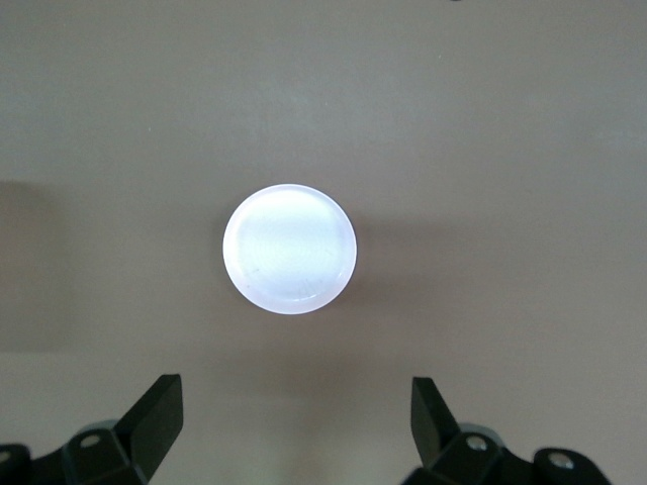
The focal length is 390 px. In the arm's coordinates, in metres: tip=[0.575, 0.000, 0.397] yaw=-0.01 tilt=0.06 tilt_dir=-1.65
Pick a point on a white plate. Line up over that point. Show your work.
White plate: at (288, 243)
Spot straight below the gripper: (316, 236)
Error right in the image ≈ -0.040 m
Error up in the image ≈ -0.009 m
Image right, in the arm's axes = (cos(yaw), sin(yaw)) = (cos(-0.01), sin(-0.01)) = (1.000, -0.010)
Image up, in the arm's axes = (-sin(yaw), cos(yaw)) = (0.010, 1.000)
Move = error right · image right + error up · image up = -0.040 · (1.000, -0.010) + (-0.009) · (0.010, 1.000) = (-0.040, -0.009) m
Goal = tip + move = (0.575, 0.000) + (-0.040, -0.009) = (0.535, -0.009) m
Length of the move = √((-0.040)² + (-0.009)²) = 0.041 m
Lined up before the move (within 0.02 m)? 0.041 ≥ 0.02, so no
